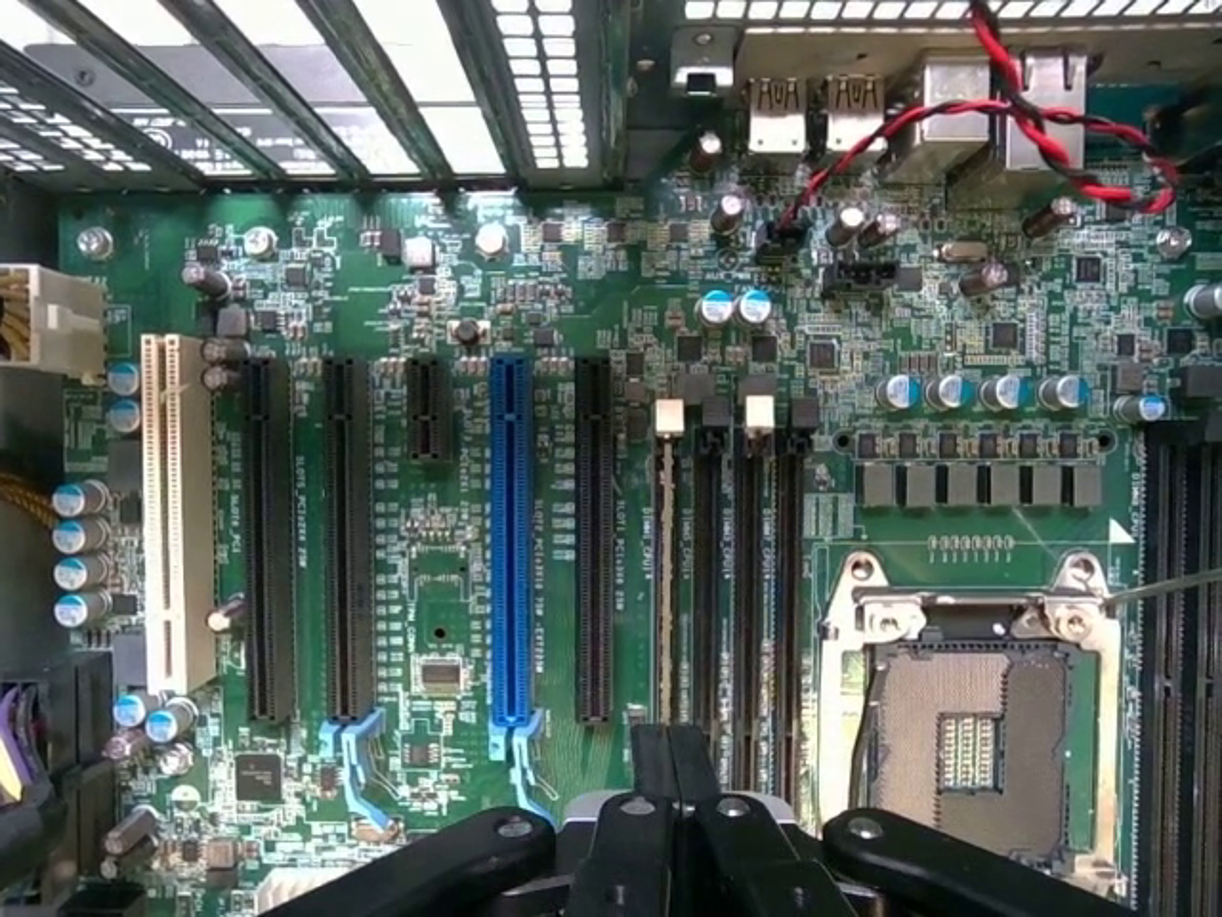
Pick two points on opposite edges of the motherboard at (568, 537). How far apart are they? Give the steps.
Real size ≈ 27.0 cm
Opposite edges: (79, 547), (1147, 527)
Size in the image = √((1147 - 79)² + (547 - 527)²) = 1068 px
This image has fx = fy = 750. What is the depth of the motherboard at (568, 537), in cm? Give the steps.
Distance from the camera = focal length × real size / size in the image = 750 × 27.0 / 1068 = 19.0 cm
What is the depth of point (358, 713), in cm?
18.3
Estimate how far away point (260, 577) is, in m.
0.19
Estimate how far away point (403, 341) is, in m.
0.19
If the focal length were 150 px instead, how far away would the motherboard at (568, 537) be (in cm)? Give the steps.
Distance from the camera = focal length × real size / size in the image = 150 × 27.0 / 1068 = 3.8 cm
